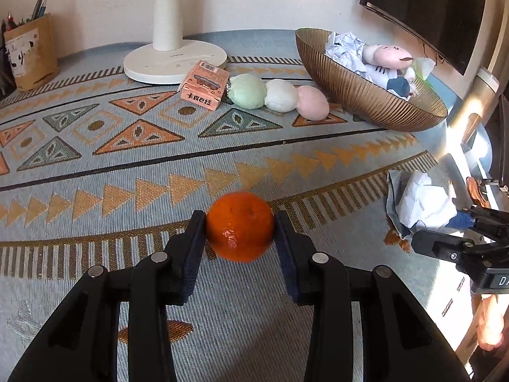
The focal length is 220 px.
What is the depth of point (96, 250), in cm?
10.9
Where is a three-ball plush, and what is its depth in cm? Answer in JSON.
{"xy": [278, 96], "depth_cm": 21.7}
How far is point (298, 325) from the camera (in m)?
0.096
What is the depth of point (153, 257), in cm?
7.5
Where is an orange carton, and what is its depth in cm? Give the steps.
Location: (204, 90)
Edges: (185, 76), (224, 92)
Span in the image = sqrt((224 - 185)^2 + (92 - 76)^2) = 42 px
Physical span ≈ 4.3 cm
Distance = focal length * physical span / span in the image = 220 * 4.3 / 42 = 22.5 cm
